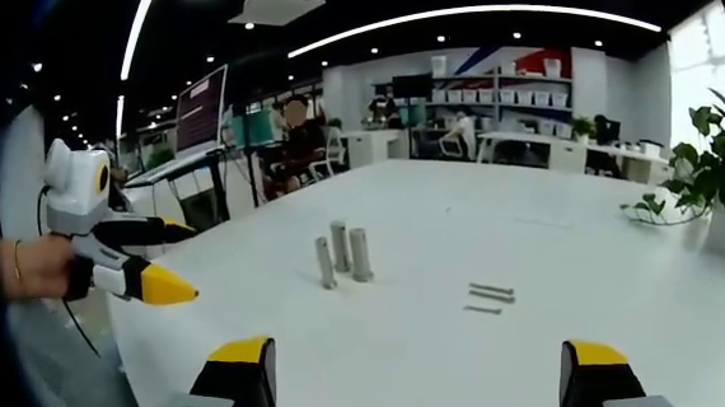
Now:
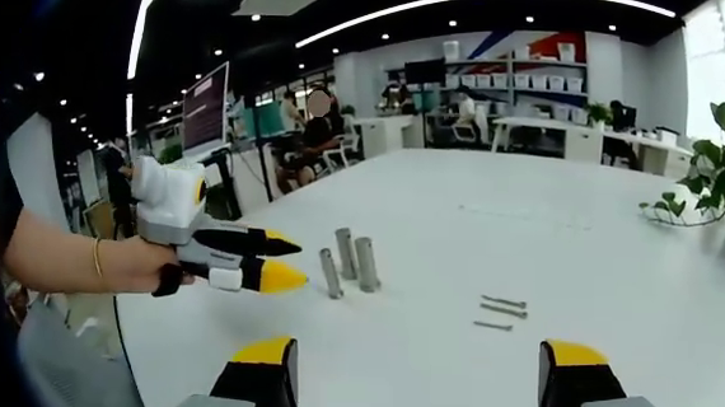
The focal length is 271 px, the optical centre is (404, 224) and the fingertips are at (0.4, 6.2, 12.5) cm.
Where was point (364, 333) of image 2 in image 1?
[358, 318]
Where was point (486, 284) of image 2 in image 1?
[474, 273]
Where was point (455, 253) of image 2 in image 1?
[444, 248]
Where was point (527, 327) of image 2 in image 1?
[516, 312]
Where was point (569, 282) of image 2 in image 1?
[554, 273]
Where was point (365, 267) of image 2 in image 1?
[359, 258]
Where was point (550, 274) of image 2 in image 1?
[535, 265]
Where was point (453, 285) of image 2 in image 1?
[443, 275]
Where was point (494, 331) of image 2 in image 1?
[483, 315]
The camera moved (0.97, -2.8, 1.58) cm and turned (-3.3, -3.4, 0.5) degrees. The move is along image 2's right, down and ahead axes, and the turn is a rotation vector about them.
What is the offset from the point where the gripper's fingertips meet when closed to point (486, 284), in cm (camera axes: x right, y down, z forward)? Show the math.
Match in image 1: (474, 273)
Lens distortion: small
Without the rotation = (474, 273) rotated by (3.3, 3.4, -0.5) degrees = (491, 257)
Disparity in y = 257 − 284 = -27 px
Pixels from centre = 257 − 224 = 33 px
Depth = (focal length × move down − pixels from centre × move ahead) ÷ disparity = (271 × (-2.8) − 33 × 1.58) ÷ (-27) = (-758.8 − 52.14) ÷ (-27) = -810.94 ÷ (-27) = 30.0 cm
Right of the camera ≈ 9.6 cm
Down from the camera ≈ 6.9 cm
From the fingertips = (right, down, depth) − fingertips = (9.6, 6.9, 30.0) − (0.4, 6.2, 12.5) = (9.2, 0.7, 17.5) cm
Between the fingers? no
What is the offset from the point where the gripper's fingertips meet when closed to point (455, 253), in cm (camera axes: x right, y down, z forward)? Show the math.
Match in image 1: (444, 248)
Lens distortion: small
Without the rotation = (444, 248) rotated by (3.3, 3.4, -0.5) degrees = (461, 232)
Disparity in y = 232 − 253 = -21 px
Pixels from centre = 232 − 224 = 8 px
Depth = (focal length × move down − pixels from centre × move ahead) ÷ disparity = (271 × (-2.8) − 8 × 1.58) ÷ (-21) = (-758.8 − 12.64) ÷ (-21) = -771.44 ÷ (-21) = 36.7 cm
Right of the camera ≈ 7.1 cm
Down from the camera ≈ 4.0 cm
From the fingertips = (right, down, depth) − fingertips = (7.1, 4.0, 36.7) − (0.4, 6.2, 12.5) = (6.7, -2.2, 24.2) cm
Between the fingers? no
